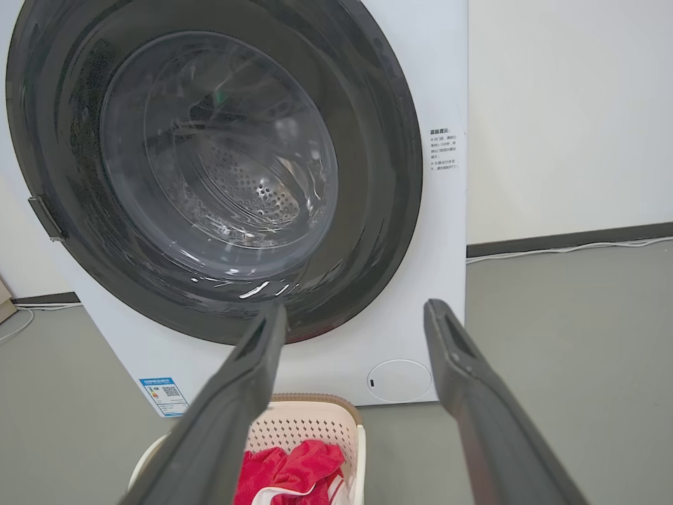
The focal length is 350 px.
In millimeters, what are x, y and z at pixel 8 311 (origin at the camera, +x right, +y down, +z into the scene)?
(-1156, 209, 1221)

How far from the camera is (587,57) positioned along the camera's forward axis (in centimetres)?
66.7

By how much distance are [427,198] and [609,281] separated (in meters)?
0.63

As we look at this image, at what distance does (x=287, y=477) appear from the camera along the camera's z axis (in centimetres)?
46.7

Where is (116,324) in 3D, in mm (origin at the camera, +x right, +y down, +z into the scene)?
(-358, 118, 573)

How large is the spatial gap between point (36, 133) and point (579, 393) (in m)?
0.86

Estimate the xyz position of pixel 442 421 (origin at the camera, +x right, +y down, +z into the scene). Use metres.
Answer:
(0.177, 0.281, 0.566)

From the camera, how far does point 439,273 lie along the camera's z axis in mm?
463

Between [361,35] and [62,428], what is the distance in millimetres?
939

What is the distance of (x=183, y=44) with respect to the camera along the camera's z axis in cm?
36.1

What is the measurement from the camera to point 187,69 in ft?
1.26

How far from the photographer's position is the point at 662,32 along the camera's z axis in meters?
0.63

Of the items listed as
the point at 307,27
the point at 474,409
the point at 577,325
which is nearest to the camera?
the point at 474,409

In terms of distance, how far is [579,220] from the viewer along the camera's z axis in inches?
33.80

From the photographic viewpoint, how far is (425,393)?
1.895ft

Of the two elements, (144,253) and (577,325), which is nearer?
(144,253)

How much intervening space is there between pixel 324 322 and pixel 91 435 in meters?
0.60

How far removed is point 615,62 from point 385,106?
661 mm

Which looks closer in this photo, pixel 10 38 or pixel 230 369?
pixel 230 369

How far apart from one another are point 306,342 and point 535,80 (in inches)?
27.53

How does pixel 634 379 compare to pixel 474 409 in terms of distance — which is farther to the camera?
pixel 634 379

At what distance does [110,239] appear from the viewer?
18.84 inches

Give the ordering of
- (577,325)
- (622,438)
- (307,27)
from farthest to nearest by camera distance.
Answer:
(577,325), (622,438), (307,27)
